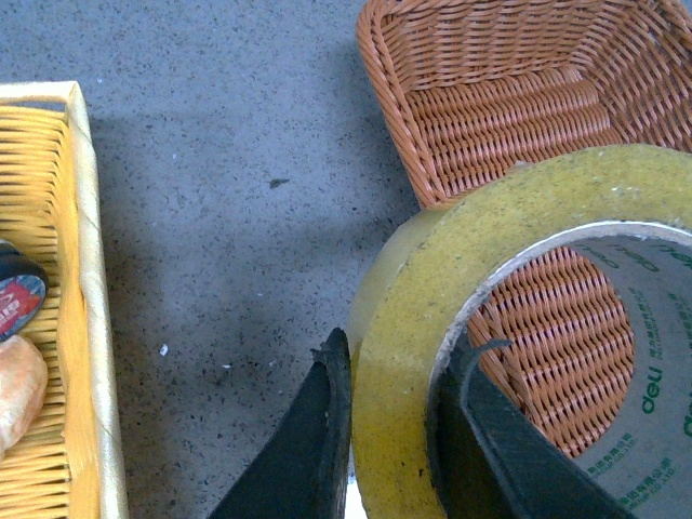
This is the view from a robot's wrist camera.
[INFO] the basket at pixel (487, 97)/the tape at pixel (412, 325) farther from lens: basket
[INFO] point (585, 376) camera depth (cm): 26.2
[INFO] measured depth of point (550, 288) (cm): 27.9
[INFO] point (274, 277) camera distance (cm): 26.3
